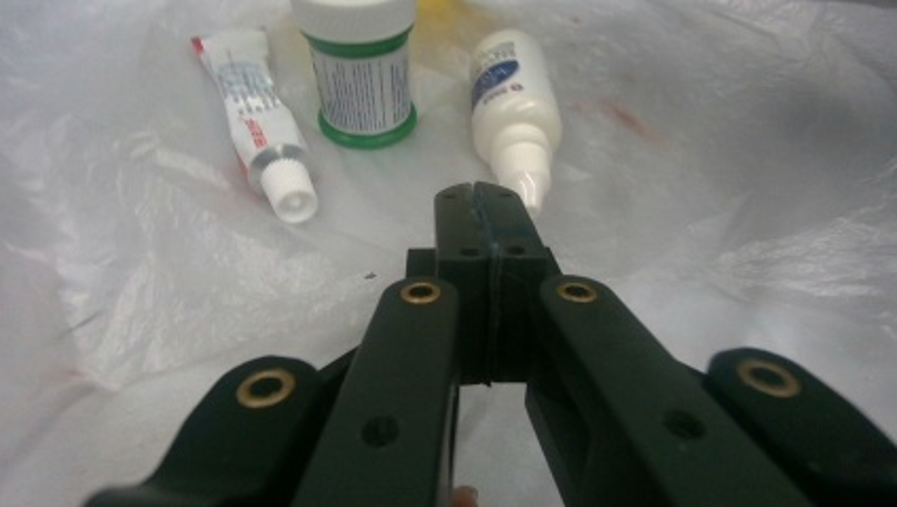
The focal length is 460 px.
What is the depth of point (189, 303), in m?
0.133
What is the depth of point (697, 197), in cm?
16.9
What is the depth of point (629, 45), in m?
0.238
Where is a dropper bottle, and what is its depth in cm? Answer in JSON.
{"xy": [508, 104], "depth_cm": 16.1}
